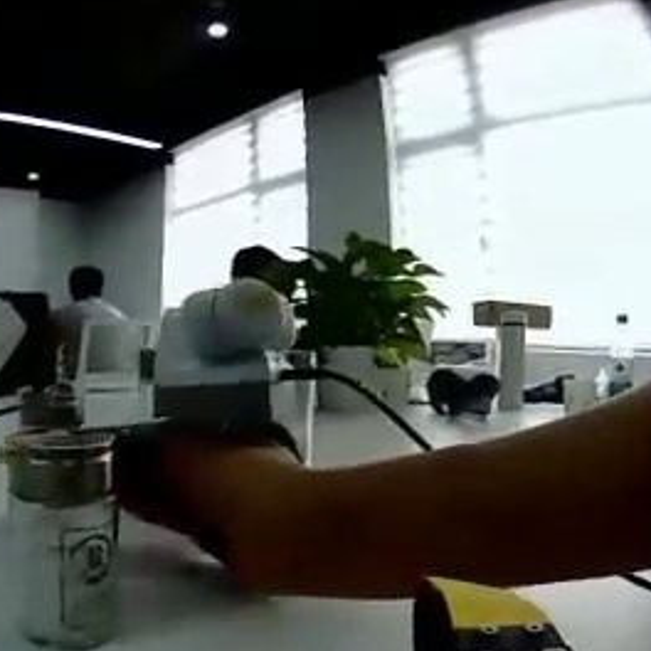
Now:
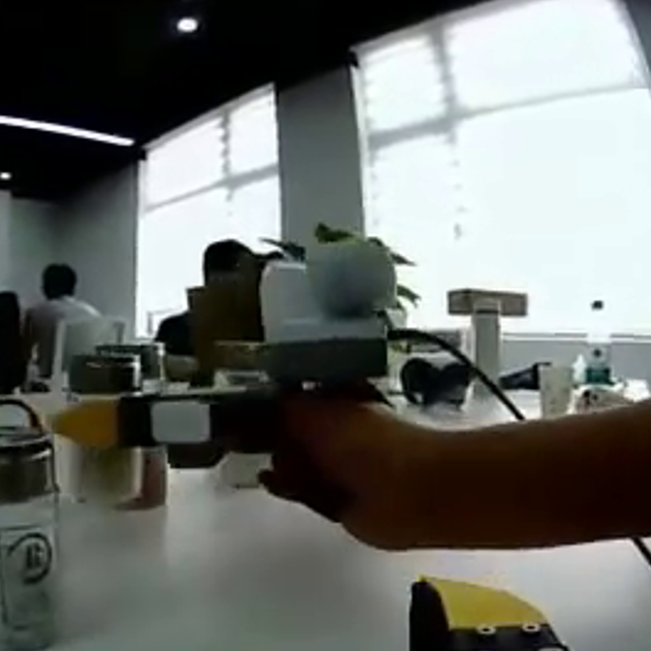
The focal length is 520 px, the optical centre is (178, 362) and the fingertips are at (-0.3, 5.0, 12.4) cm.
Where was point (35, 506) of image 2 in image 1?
[97, 508]
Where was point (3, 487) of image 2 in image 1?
[66, 488]
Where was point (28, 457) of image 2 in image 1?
[91, 459]
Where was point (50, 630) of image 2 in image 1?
[105, 630]
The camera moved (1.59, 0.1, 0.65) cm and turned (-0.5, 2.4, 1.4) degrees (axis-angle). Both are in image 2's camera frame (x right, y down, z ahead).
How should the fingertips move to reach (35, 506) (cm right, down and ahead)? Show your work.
In image 1: (97, 508)
Lens distortion: too large to triangulate
Depth ≈ 18.6 cm
Right of the camera ≈ -5.4 cm
Down from the camera ≈ 5.4 cm
Offset = (right, down, depth) - fingertips = (-5.4, 5.4, 18.6) - (-0.3, 5.0, 12.4) = (-5.1, 0.4, 6.2) cm
Between the fingers? no
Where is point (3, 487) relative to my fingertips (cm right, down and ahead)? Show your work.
In image 1: (66, 488)
Lens distortion: too large to triangulate
Depth ≈ 17.8 cm
Right of the camera ≈ -6.4 cm
Down from the camera ≈ 4.5 cm
Offset = (right, down, depth) - fingertips = (-6.4, 4.5, 17.8) - (-0.3, 5.0, 12.4) = (-6.1, -0.5, 5.4) cm
Between the fingers? no
